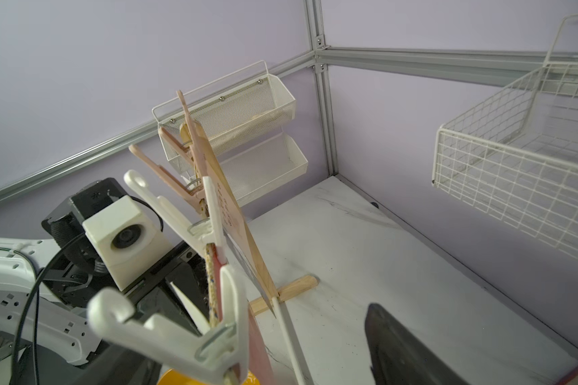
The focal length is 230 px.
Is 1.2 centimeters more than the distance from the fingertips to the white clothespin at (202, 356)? Nope
